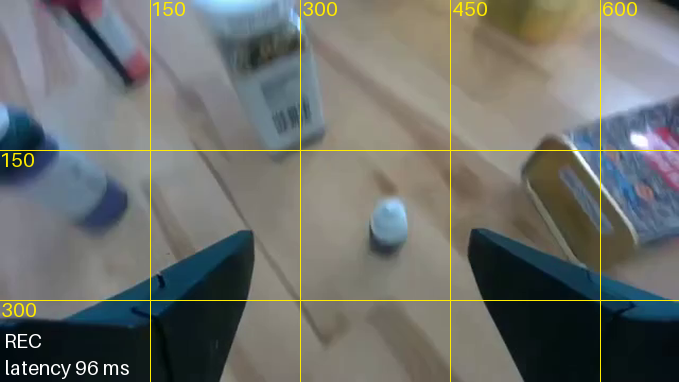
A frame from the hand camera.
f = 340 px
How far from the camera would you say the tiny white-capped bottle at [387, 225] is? 0.17 m
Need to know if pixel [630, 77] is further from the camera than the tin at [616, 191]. yes
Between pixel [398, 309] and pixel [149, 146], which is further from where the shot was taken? pixel [149, 146]
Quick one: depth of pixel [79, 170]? 0.18 m
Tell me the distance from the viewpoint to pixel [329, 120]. 0.24 m
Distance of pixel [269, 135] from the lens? 0.20 m
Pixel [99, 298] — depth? 0.19 m
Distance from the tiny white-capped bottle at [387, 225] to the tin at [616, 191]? 0.10 m
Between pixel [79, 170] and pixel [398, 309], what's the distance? 0.19 m
